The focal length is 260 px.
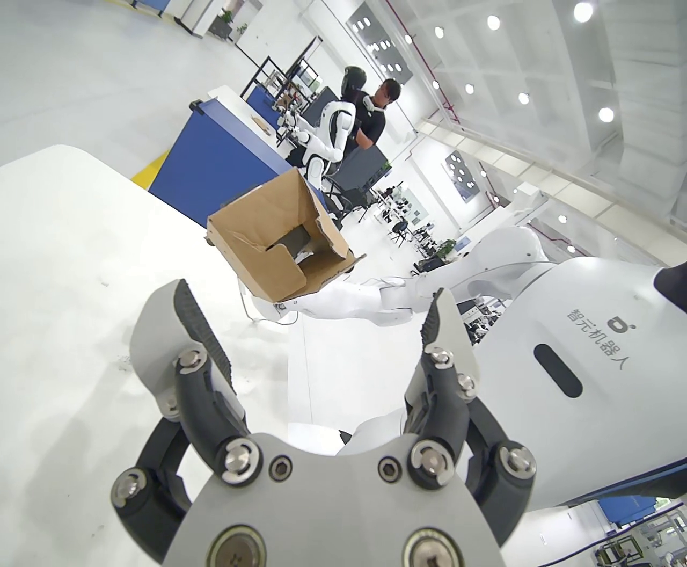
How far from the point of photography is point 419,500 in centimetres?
5.3

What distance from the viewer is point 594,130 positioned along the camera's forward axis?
3740 mm

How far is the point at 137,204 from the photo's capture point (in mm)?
528

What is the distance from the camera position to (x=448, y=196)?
6237mm

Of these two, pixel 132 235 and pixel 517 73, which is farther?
pixel 517 73

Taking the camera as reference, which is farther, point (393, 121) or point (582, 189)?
point (393, 121)

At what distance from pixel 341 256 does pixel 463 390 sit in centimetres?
14.6

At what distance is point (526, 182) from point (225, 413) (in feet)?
21.68

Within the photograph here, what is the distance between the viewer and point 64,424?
10.04 inches

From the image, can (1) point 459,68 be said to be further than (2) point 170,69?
Yes

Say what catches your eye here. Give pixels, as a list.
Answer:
- carton (280, 241)

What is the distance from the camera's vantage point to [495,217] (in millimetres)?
5678

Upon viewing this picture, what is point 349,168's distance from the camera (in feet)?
15.51

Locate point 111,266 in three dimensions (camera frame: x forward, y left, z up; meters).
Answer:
(0.407, 0.367, 0.038)

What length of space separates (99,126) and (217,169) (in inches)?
57.90

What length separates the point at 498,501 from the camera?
0.199 feet

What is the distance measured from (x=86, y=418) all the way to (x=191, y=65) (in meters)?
5.42

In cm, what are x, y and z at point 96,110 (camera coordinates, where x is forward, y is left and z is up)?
(165.3, 167.7, 126.5)
